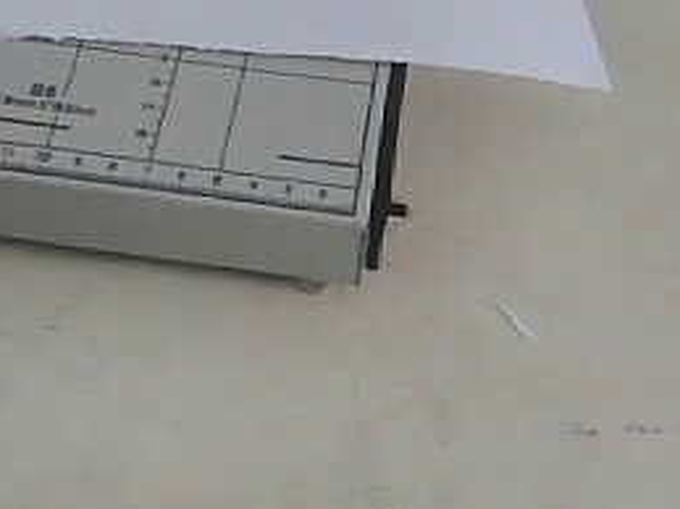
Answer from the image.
Query: Tell me the distance between the camera and pixel 387,478.
Result: Approximately 360 mm.
Query: Is the gap between the camera and pixel 471,297 smaller than 200 mm? Reply YES or NO.
Result: NO.
Query: Let me know the depth of pixel 484,363.
Result: Approximately 382 mm.
Query: What depth would a depth sensor at the camera report for pixel 300,119?
Result: Approximately 384 mm.
Query: Can you tell how far pixel 389,148 is from the camera?
Result: Approximately 387 mm.
